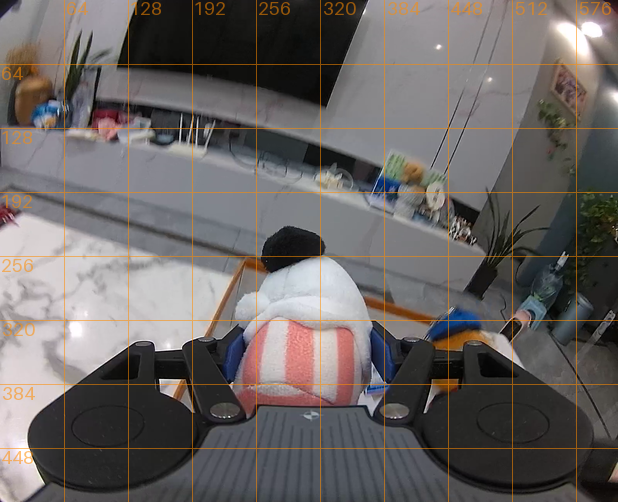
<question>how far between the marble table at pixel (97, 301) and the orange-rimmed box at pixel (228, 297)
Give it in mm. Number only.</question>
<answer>217</answer>
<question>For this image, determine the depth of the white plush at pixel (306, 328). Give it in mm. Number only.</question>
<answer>111</answer>
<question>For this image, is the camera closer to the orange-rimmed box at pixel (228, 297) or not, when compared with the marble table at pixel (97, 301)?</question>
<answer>Yep</answer>
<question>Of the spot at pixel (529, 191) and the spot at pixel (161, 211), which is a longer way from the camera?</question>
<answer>spot at pixel (529, 191)</answer>
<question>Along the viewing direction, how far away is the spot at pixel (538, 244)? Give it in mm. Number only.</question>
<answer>1802</answer>
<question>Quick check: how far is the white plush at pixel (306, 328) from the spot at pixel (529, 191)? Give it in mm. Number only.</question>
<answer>2192</answer>
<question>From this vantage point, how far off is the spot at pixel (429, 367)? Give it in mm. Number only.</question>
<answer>80</answer>
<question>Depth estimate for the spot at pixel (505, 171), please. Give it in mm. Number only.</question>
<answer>1509</answer>
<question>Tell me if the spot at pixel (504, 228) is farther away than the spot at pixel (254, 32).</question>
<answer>Yep</answer>
